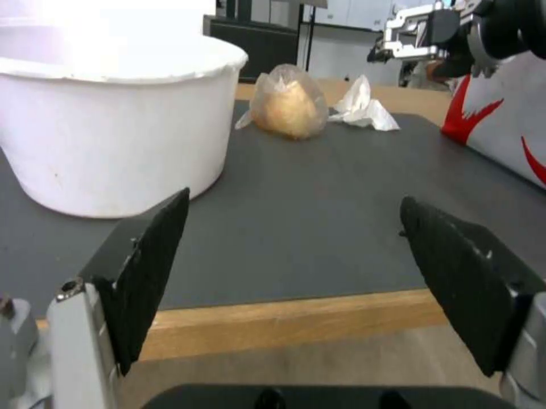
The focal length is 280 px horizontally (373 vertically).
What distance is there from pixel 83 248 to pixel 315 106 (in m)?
0.311

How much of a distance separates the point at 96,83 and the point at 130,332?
0.419 feet

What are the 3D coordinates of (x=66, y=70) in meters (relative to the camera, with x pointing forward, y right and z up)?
(0.154, -0.115, 0.057)

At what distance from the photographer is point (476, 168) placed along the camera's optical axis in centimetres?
39.9

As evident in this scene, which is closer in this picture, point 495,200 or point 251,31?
point 495,200

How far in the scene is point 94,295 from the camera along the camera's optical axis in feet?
0.235

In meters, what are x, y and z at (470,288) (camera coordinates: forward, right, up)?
(0.088, 0.063, -0.020)

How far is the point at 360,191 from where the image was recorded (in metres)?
0.305

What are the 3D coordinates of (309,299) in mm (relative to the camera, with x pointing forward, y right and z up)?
(188, 25, -48)

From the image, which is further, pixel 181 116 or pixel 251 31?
pixel 251 31

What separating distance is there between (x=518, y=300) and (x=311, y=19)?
2.251 m

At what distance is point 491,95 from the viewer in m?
0.401

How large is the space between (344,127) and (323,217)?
0.241m

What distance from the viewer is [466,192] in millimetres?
336

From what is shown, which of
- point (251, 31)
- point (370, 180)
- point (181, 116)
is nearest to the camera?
point (181, 116)

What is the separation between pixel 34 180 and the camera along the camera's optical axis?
0.198m

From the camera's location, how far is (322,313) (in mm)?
183

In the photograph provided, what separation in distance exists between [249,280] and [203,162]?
3.64 inches

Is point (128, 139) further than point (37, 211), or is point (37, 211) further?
point (37, 211)

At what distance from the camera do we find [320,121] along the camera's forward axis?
40.1 cm

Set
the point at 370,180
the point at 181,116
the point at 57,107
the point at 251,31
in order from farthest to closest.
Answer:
1. the point at 251,31
2. the point at 370,180
3. the point at 181,116
4. the point at 57,107

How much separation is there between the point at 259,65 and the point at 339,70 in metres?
3.072

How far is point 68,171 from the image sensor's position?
18.8 centimetres
